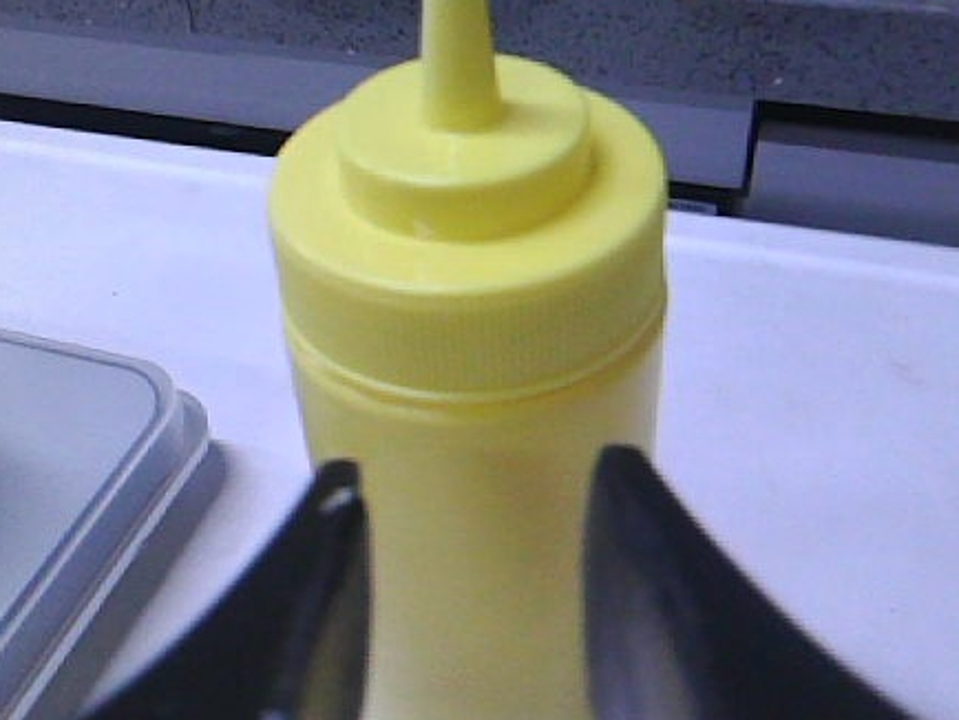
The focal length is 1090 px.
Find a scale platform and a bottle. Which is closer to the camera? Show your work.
Scale platform: at (38, 456), depth ≈ 29.2 cm
Bottle: at (467, 213), depth ≈ 14.7 cm
Depths: 14.7 < 29.2
Answer: bottle
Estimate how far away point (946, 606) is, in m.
0.286
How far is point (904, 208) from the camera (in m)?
0.414
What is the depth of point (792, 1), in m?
0.360
